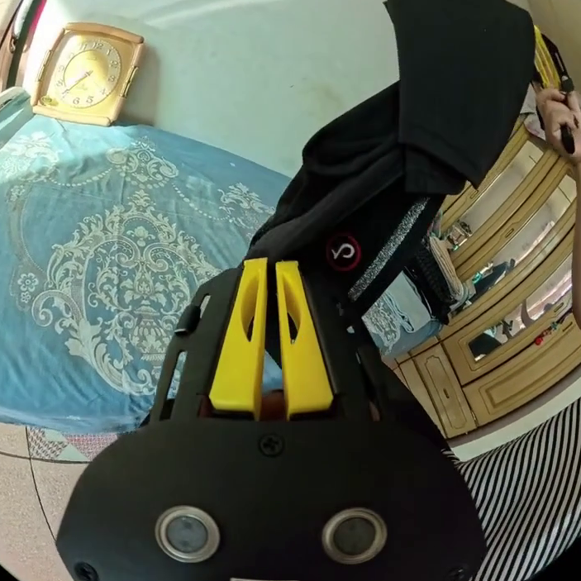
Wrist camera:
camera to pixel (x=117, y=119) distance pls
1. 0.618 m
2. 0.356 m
1
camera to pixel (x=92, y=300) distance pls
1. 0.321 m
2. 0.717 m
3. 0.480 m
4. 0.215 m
1
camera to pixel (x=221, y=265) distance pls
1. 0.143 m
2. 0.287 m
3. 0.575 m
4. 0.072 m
3
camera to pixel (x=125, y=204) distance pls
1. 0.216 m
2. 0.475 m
2
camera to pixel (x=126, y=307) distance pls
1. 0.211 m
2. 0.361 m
2
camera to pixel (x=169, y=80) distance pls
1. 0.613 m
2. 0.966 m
1
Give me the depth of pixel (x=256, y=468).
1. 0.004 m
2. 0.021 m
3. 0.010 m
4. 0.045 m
4
